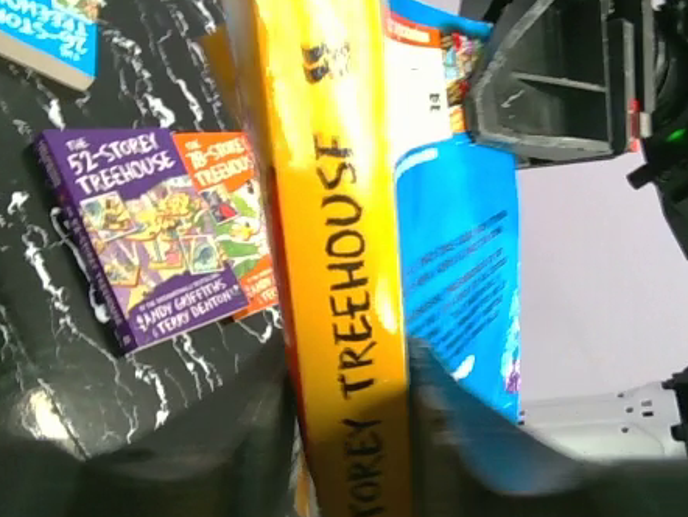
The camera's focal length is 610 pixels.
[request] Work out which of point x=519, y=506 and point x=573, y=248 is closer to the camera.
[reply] point x=519, y=506
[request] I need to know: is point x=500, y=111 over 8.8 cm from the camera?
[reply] yes
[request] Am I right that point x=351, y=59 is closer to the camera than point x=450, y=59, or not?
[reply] yes
